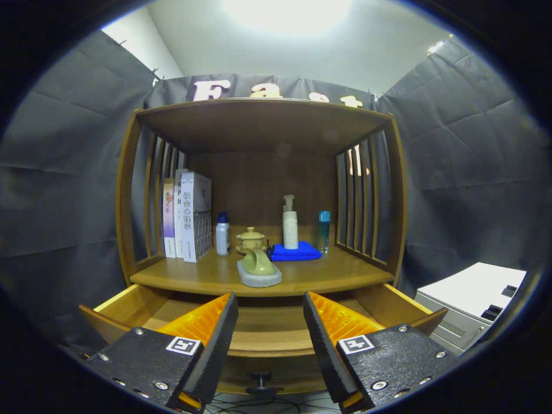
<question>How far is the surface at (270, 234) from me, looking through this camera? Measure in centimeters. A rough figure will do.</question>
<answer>Around 65 centimeters</answer>
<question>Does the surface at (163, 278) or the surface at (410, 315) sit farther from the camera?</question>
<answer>The surface at (163, 278)</answer>
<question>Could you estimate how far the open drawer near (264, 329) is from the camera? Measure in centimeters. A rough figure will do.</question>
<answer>Around 31 centimeters</answer>
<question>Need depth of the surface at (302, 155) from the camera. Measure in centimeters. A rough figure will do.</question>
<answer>Around 66 centimeters</answer>
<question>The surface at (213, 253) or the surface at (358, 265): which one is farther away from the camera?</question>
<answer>The surface at (213, 253)</answer>
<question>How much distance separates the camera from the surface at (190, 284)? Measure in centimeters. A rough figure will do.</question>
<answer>Around 30 centimeters</answer>
